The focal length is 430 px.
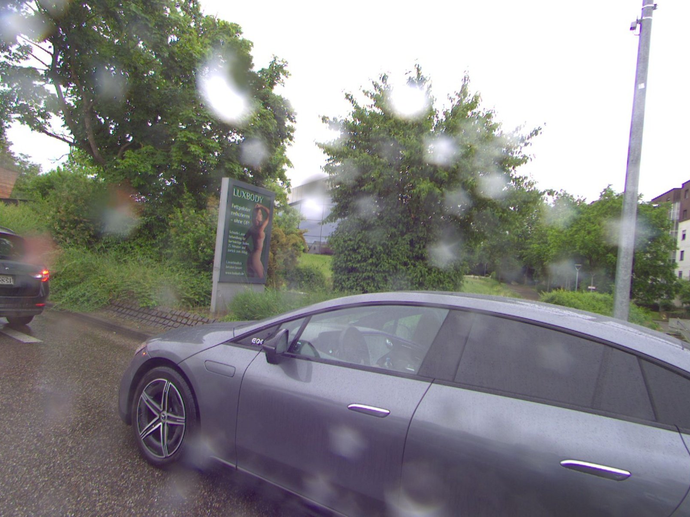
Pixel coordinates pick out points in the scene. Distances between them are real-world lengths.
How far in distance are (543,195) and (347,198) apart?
3480mm

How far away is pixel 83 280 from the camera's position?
367 inches

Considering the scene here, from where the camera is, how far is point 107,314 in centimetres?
817

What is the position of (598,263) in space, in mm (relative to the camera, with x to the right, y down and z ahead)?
(25068, 476, 42911)

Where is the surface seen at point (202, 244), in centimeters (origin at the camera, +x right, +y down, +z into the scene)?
(-328, -30, 966)

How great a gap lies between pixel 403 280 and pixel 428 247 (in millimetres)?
863

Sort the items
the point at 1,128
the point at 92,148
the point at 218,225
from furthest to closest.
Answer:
1. the point at 1,128
2. the point at 92,148
3. the point at 218,225

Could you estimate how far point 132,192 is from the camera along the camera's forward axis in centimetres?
1084

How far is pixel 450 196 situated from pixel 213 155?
6.23 m

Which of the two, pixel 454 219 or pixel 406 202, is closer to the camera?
pixel 454 219

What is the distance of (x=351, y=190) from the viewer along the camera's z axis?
24.4 feet

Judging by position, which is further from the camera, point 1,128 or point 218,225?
point 1,128

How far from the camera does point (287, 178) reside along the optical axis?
2421 centimetres

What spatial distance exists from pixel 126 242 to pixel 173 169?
232cm

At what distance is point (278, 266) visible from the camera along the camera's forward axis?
10067mm

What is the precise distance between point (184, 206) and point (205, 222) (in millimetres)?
792

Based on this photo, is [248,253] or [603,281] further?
[603,281]

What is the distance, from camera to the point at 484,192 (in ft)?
24.8

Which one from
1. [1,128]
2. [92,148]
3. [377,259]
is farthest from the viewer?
[1,128]

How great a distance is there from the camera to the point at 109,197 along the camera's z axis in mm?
10953

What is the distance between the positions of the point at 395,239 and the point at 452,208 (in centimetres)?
109

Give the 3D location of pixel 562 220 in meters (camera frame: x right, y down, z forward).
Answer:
(24.41, -4.12, 48.84)

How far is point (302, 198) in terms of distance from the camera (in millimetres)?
60703
